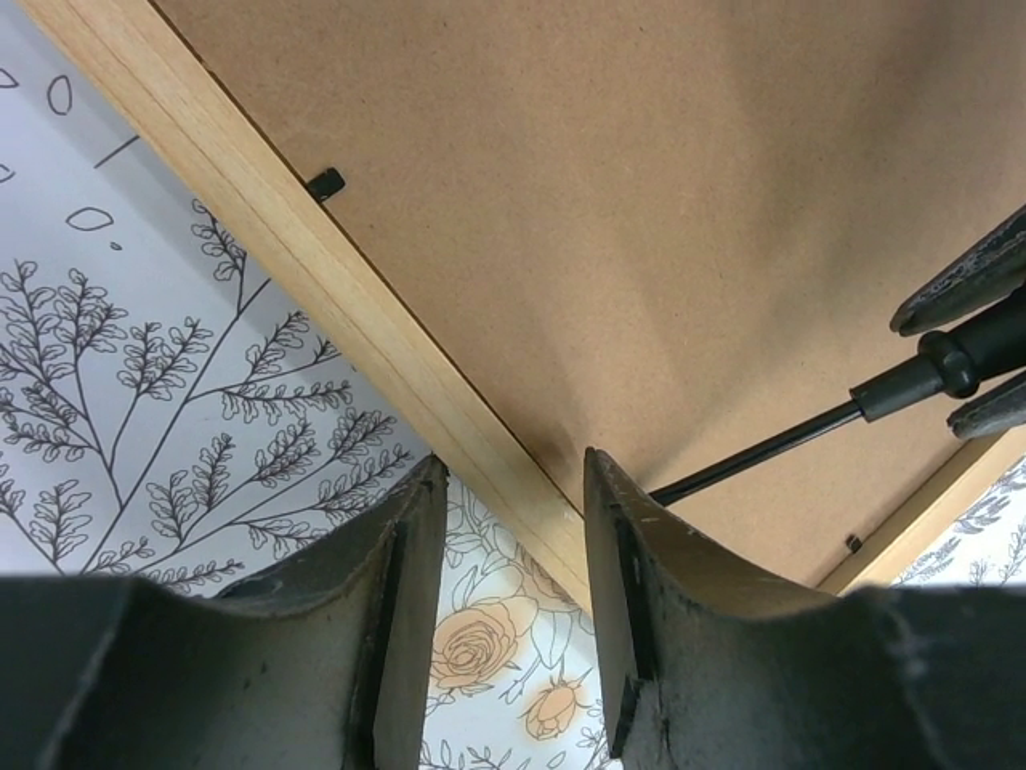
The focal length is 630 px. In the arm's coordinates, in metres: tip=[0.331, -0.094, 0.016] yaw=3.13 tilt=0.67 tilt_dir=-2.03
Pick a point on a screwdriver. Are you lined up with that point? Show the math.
Screwdriver: pixel (985, 348)
Going straight down, the gripper lands at: (514, 469)
Error right in the image ≈ 0.091 m
Error up in the image ≈ 0.031 m
Image right, in the arm's axes = (cos(yaw), sin(yaw)) = (cos(3.13), sin(3.13)) = (-1.000, 0.012)
Image up, in the arm's axes = (-sin(yaw), cos(yaw)) = (-0.012, -1.000)
Move = error right · image right + error up · image up = 0.091 · (-1.000, 0.012) + 0.031 · (-0.012, -1.000) = (-0.091, -0.030) m
Target = tip + move = (0.331, -0.094) + (-0.091, -0.030) = (0.240, -0.124) m
Distance to move = √((-0.091)² + (-0.030)²) = 0.096 m
Lined up (within 0.02 m)? 0.096 ≥ 0.02, so no
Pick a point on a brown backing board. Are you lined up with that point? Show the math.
Brown backing board: pixel (658, 215)
Going straight down, the gripper lands at: (514, 469)
Error right in the image ≈ 0.036 m
Error up in the image ≈ 0.058 m
Image right, in the arm's axes = (cos(yaw), sin(yaw)) = (cos(3.13), sin(3.13)) = (-1.000, 0.012)
Image up, in the arm's axes = (-sin(yaw), cos(yaw)) = (-0.012, -1.000)
Move = error right · image right + error up · image up = 0.036 · (-1.000, 0.012) + 0.058 · (-0.012, -1.000) = (-0.037, -0.058) m
Target = tip + move = (0.331, -0.094) + (-0.037, -0.058) = (0.294, -0.152) m
Distance to move = √((-0.037)² + (-0.058)²) = 0.069 m
Lined up (within 0.02 m)? 0.069 ≥ 0.02, so no
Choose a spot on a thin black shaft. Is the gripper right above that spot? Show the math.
Thin black shaft: pixel (845, 413)
Going straight down, the gripper lands at: (514, 469)
Error right in the image ≈ 0.072 m
Error up in the image ≈ 0.014 m
Image right, in the arm's axes = (cos(yaw), sin(yaw)) = (cos(3.13), sin(3.13)) = (-1.000, 0.012)
Image up, in the arm's axes = (-sin(yaw), cos(yaw)) = (-0.012, -1.000)
Move = error right · image right + error up · image up = 0.072 · (-1.000, 0.012) + 0.014 · (-0.012, -1.000) = (-0.072, -0.013) m
Target = tip + move = (0.331, -0.094) + (-0.072, -0.013) = (0.259, -0.107) m
Distance to move = √((-0.072)² + (-0.013)²) = 0.073 m
Lined up (within 0.02 m)? 0.073 ≥ 0.02, so no
